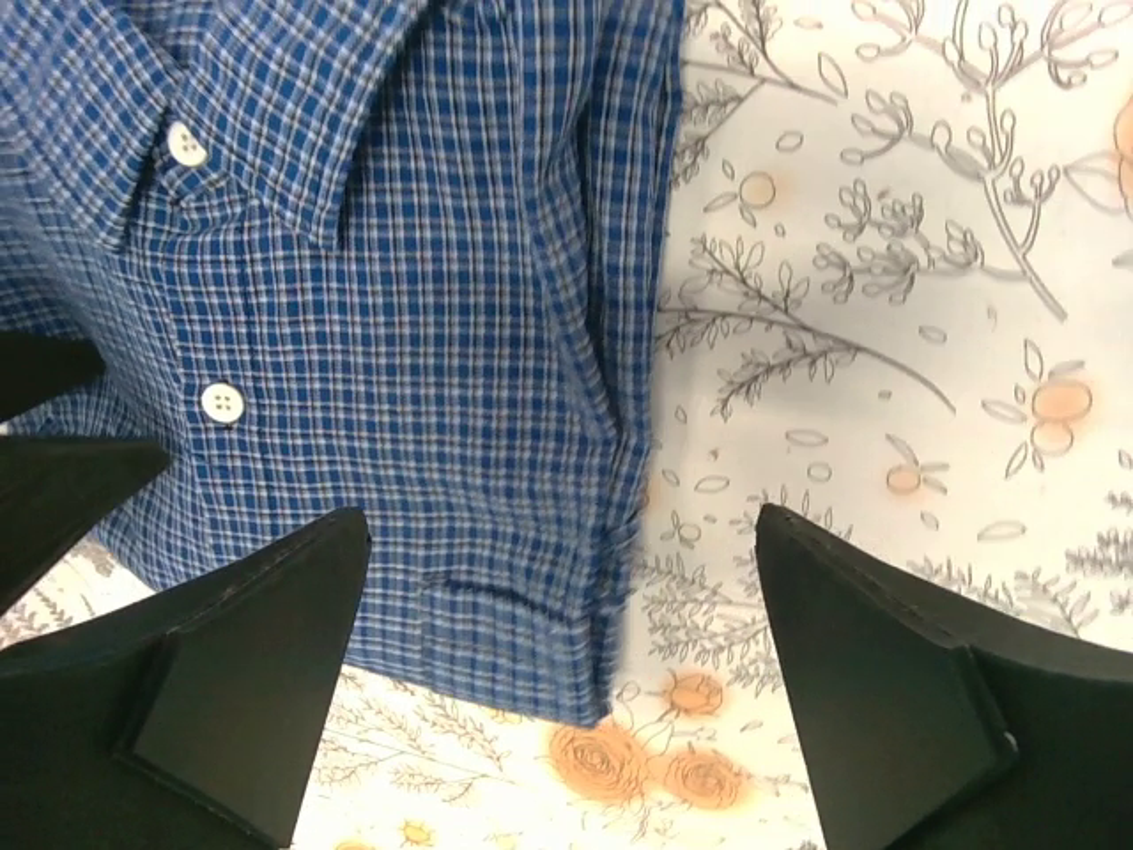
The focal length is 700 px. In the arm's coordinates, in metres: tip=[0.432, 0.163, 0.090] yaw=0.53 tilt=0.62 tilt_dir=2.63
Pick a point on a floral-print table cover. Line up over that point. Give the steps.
Floral-print table cover: at (886, 266)
Going straight down, the gripper lands at: (622, 446)
Gap right in the image ≈ 0.061 m
Gap up in the image ≈ 0.049 m
Image right, in the arm's axes = (cos(yaw), sin(yaw)) = (cos(0.53), sin(0.53)) = (0.863, 0.506)
Image up, in the arm's axes = (-sin(yaw), cos(yaw)) = (-0.506, 0.863)
Move = gap right × image right + gap up × image up = 0.061 × (0.863, 0.506) + 0.049 × (-0.506, 0.863) = (0.028, 0.073) m
New position = tip + move = (0.432, 0.163) + (0.028, 0.073) = (0.460, 0.236) m
Distance to move = √(0.028² + 0.073²) = 0.078 m
Lined up before moving (within 0.02 m)? 0.078 ≥ 0.02, so no
